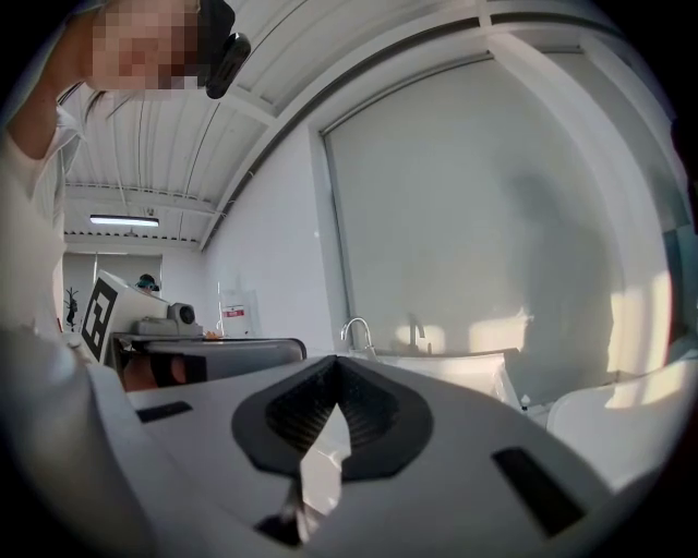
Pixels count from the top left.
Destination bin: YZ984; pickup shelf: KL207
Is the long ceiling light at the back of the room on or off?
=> It looks switched on.
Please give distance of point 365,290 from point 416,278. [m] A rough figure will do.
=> 0.27 metres
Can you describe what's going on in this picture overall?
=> This is a fisheye view from a gripper in a bright, white-walled room with a ribbed ceiling. A person in a light top leans in at the upper left, and a curved metal tap stands near a white basin by a large pale panel. Another person's head is visible in the background, and sunlight casts shadows on the panel.
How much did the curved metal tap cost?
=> The photo can't show its price.
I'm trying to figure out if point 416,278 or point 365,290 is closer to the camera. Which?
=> point 416,278
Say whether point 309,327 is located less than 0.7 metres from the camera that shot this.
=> nope
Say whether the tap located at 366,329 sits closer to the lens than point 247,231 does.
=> yep
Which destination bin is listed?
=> YZ984
